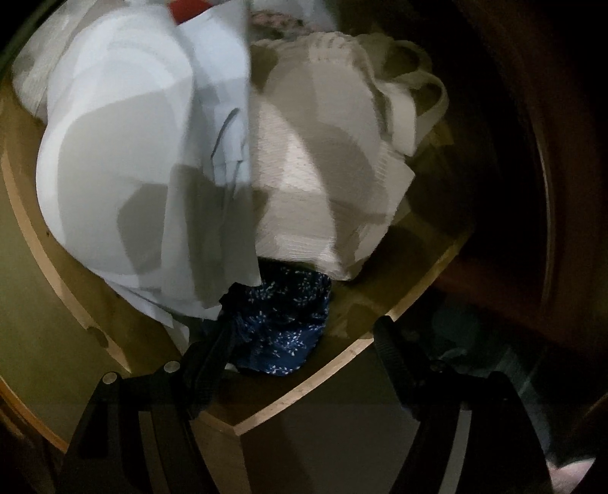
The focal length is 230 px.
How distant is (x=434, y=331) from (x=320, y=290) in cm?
10.3

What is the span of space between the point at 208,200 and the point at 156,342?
9.0cm

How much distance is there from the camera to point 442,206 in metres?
0.160

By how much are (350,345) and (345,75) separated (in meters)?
0.142

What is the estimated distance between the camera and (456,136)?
0.489ft

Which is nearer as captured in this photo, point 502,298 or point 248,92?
point 248,92

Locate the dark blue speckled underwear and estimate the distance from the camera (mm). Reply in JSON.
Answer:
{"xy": [283, 327], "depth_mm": 113}

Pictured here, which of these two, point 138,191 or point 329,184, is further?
point 329,184

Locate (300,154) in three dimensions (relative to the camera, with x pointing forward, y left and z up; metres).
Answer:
(0.089, 0.001, 0.042)

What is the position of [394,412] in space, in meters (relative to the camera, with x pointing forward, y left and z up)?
(0.170, -0.084, -0.144)

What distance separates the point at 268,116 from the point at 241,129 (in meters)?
0.015

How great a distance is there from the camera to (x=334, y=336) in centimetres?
12.8

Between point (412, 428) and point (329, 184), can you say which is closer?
point (329, 184)

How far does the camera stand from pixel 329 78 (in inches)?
3.49

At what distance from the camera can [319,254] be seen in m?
0.130

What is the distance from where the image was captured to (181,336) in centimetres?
11.7

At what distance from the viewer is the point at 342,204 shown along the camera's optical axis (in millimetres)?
116

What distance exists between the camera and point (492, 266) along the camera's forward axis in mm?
110
